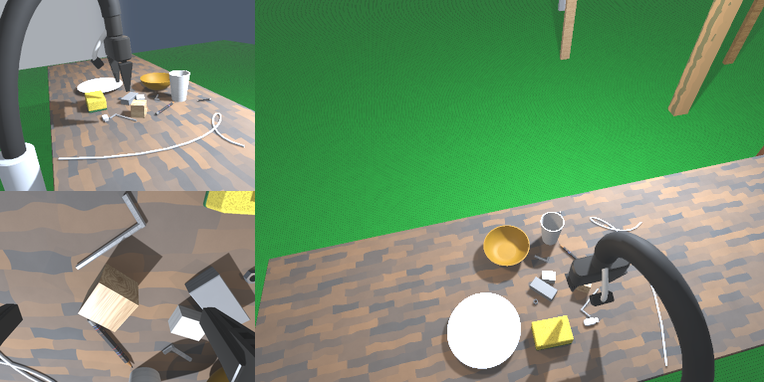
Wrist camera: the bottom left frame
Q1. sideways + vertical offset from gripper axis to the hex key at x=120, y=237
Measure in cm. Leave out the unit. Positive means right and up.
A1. [+0.1, +2.0]

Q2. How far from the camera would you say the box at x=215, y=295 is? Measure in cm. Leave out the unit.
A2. 17.7

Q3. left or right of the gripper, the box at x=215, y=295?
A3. right

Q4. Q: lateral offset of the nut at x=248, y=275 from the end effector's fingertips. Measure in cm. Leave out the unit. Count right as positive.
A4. +13.5

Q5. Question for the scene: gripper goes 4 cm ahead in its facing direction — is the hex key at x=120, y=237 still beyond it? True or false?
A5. True

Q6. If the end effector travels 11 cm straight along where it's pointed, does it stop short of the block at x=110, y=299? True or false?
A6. False

